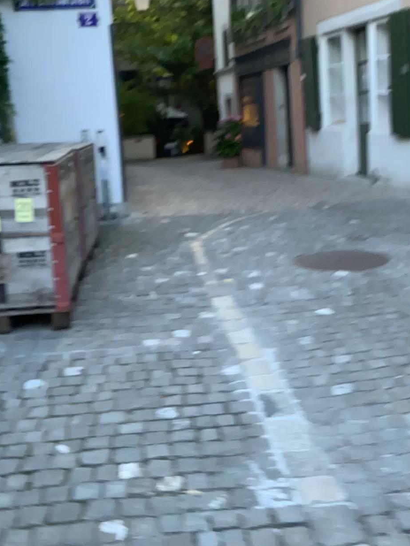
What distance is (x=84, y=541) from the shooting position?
213 cm

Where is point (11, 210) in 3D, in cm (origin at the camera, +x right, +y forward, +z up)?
(-106, 389, 35)

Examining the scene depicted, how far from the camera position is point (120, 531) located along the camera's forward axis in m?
2.17

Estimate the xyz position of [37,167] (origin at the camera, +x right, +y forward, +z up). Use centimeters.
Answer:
(-92, 387, 58)

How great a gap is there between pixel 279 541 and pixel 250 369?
1.27 meters

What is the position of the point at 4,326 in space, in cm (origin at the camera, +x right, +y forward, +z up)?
(-114, 410, -30)

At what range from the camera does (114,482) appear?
2427 millimetres

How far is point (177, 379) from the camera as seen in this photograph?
3236 millimetres

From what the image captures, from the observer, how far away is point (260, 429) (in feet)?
9.01

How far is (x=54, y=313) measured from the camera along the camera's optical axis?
4.07 metres

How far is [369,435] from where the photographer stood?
264cm

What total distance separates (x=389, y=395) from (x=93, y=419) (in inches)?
47.0

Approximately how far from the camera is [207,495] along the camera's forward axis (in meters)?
2.32

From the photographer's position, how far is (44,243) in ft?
12.9
